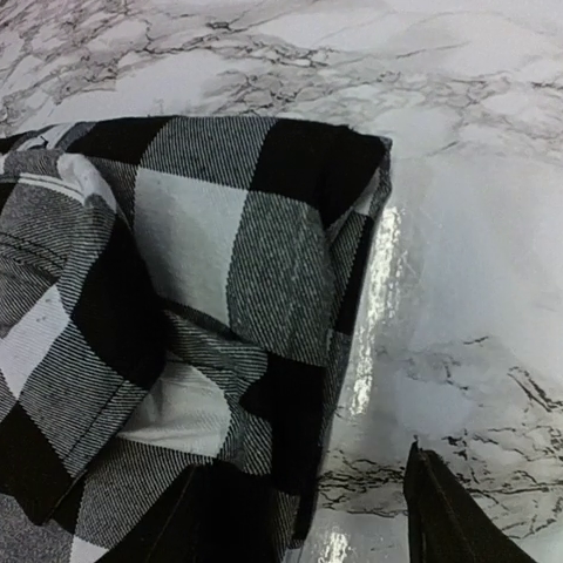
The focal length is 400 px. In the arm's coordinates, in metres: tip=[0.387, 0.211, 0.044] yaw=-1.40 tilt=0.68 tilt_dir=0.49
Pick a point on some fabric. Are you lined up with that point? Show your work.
Fabric: at (160, 299)
Going straight down, the gripper lands at: (306, 474)
Error right in the picture ≈ -0.041 m
Error up in the picture ≈ 0.049 m
Picture right, in the arm's axes = (cos(yaw), sin(yaw)) = (cos(-1.40), sin(-1.40)) = (0.170, -0.985)
Picture up, in the arm's axes = (-sin(yaw), cos(yaw)) = (0.985, 0.170)
Move = error right × picture right + error up × picture up = -0.041 × (0.170, -0.985) + 0.049 × (0.985, 0.170) = (0.041, 0.049) m
New position = tip + move = (0.387, 0.211) + (0.041, 0.049) = (0.428, 0.260) m
Distance to move = √(0.041² + 0.049²) = 0.064 m
Lined up (within 0.02 m)? 0.064 ≥ 0.02, so no
